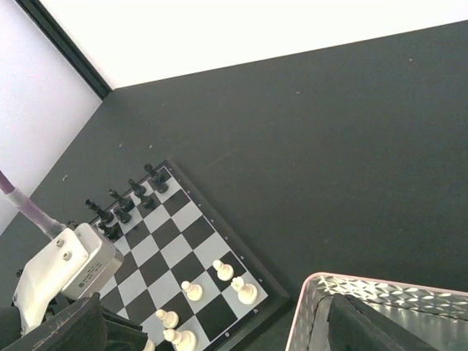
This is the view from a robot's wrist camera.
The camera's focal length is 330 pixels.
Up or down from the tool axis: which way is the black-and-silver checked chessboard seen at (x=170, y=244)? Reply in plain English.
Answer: Move down.
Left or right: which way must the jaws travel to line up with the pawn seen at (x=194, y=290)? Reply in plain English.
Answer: I'm going with left.
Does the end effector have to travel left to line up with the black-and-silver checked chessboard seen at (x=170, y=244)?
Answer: yes
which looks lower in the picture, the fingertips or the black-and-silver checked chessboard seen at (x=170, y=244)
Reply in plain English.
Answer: In the picture, the fingertips appear lower than the black-and-silver checked chessboard seen at (x=170, y=244).
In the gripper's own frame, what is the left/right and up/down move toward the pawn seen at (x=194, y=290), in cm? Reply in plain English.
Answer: Move the gripper 1.7 cm left and 14.2 cm down.
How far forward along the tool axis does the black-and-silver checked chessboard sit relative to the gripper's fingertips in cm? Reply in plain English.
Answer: 23.8 cm more.
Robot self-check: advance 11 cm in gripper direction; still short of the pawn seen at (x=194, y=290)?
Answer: yes
